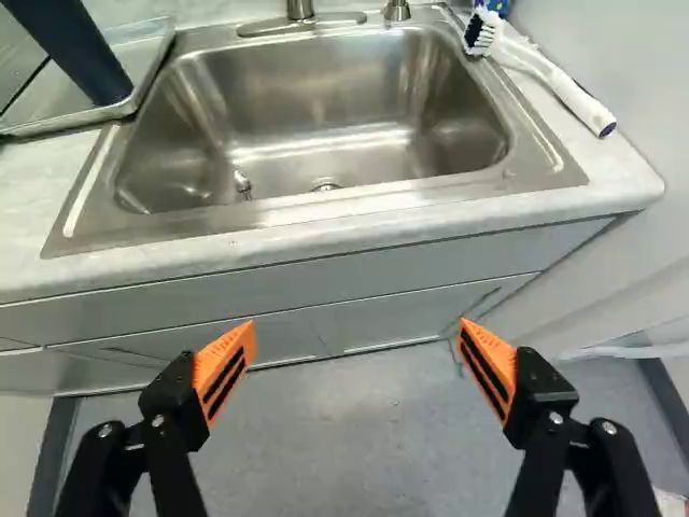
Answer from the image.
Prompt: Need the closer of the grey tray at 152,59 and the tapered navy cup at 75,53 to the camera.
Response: tapered navy cup

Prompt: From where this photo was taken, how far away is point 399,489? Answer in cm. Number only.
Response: 86.4

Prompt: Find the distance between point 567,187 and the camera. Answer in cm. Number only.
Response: 29.2

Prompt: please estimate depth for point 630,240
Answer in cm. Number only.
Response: 34.0

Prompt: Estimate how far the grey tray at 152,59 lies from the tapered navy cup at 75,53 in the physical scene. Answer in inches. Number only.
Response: 5.1

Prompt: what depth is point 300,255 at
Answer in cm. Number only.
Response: 28.9

